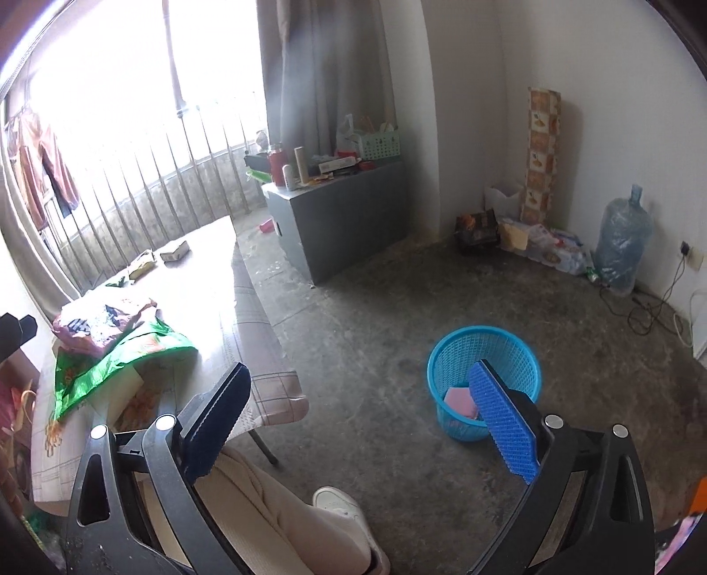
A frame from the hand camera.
the patterned roll near x=541, y=155 depth estimate (cm) = 93.5
the floral cloth near x=247, y=309 camera depth (cm) = 38.2
pixel x=329, y=272 to the patterned roll near x=541, y=155 straight line (cm) = 113.7
farther one between pixel x=473, y=149 and pixel x=388, y=410 = pixel x=473, y=149
the floral cloth near x=247, y=309–pixel x=388, y=410 distance (cm) = 49.3
deeper object, pixel x=282, y=317 vs pixel x=172, y=311 = pixel x=282, y=317
depth reading for pixel x=317, y=157 (cm) = 109.6
